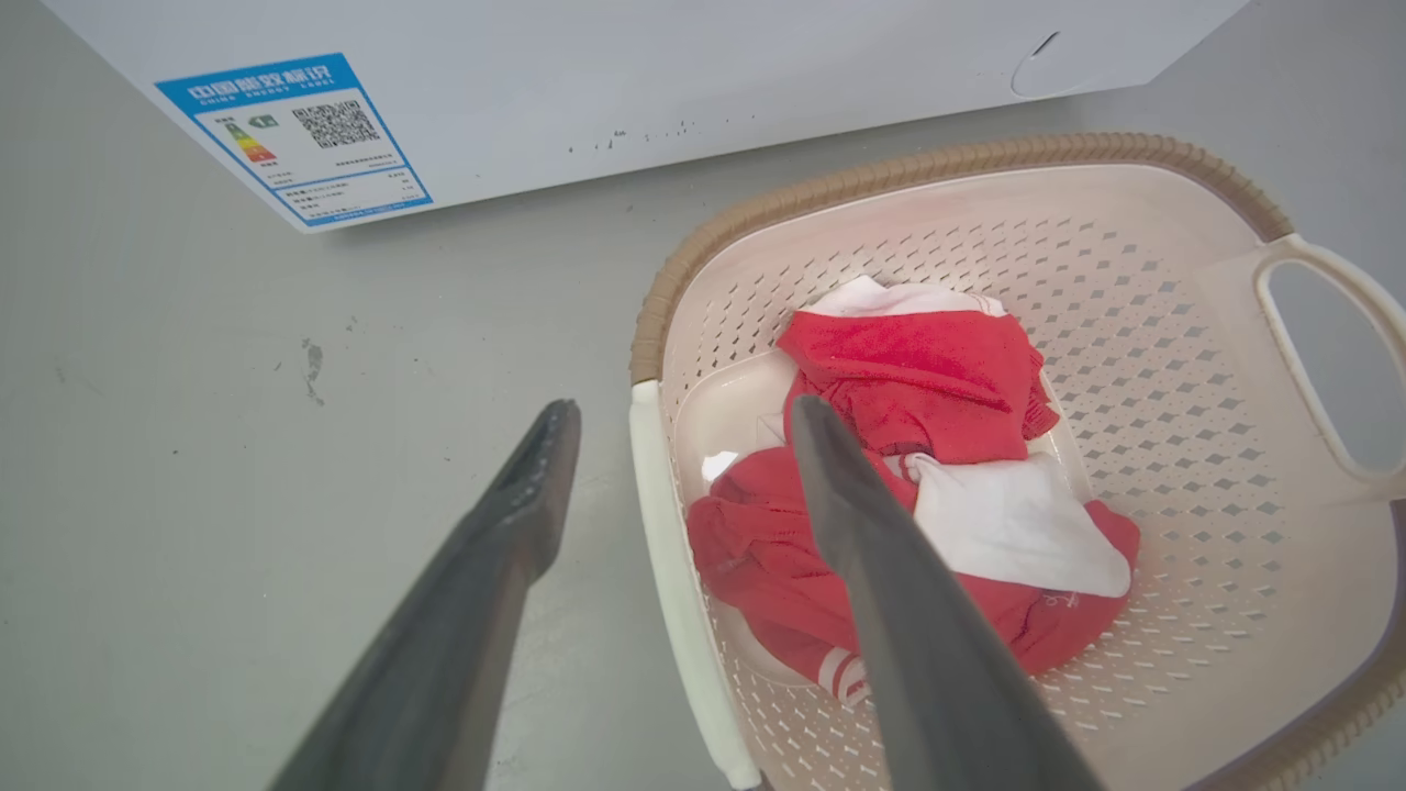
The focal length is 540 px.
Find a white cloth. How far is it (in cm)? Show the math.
Position in the image: (1003, 520)
Opposite edges: (1000, 580), (1015, 462)
Size in pixels = √((1015 - 1000)² + (580 - 462)²) = 119 px
Physical size ≈ 6.2 cm
Distance from the camera = focal length · physical size / size in pixels = 540 · 6.2 / 119 = 28.1 cm
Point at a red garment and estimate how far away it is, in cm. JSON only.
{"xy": [925, 377], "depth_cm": 27.8}
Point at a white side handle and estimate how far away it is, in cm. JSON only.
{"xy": [1267, 344], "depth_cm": 23.4}
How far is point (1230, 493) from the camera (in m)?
0.255
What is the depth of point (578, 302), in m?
0.346
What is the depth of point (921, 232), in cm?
25.8
